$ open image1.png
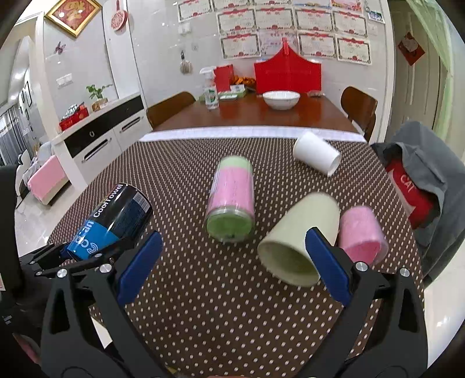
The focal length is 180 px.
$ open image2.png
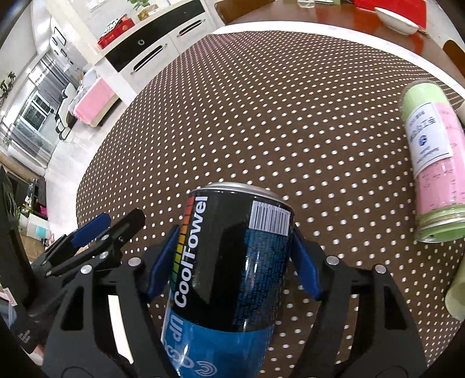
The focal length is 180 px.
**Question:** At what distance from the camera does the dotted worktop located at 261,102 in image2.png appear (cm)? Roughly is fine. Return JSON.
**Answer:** {"value_cm": 17}

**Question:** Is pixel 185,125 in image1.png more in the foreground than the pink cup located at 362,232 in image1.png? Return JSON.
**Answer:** {"value": false}

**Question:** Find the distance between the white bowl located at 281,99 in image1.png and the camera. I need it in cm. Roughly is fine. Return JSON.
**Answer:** {"value_cm": 57}

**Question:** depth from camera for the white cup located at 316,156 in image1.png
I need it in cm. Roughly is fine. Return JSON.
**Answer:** {"value_cm": 28}

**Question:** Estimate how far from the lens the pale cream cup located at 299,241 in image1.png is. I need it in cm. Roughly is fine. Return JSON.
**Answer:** {"value_cm": 13}

